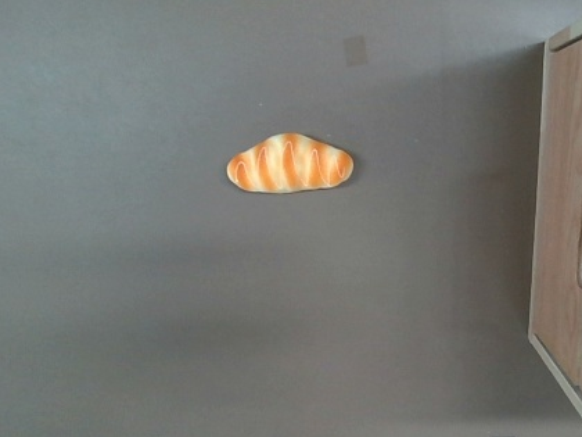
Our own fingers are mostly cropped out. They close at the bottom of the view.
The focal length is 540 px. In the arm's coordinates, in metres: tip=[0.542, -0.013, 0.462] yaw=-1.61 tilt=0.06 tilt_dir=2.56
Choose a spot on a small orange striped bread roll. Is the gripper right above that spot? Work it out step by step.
Small orange striped bread roll: at (290, 163)
Spot straight below the gripper: (369, 209)
Offset right in the picture ≈ -0.083 m
Offset up in the picture ≈ 0.054 m
Picture right, in the arm's axes = (cos(yaw), sin(yaw)) = (cos(-1.61), sin(-1.61)) = (-0.039, -0.999)
Picture up, in the arm's axes = (-sin(yaw), cos(yaw)) = (0.999, -0.039)
Move = offset right × picture right + offset up × picture up = -0.083 × (-0.039, -0.999) + 0.054 × (0.999, -0.039) = (0.057, 0.081) m
New position = tip + move = (0.542, -0.013) + (0.057, 0.081) = (0.599, 0.068) m
Length of the move = √(0.057² + 0.081²) = 0.099 m
Lined up (within 0.02 m)? 0.099 ≥ 0.02, so no
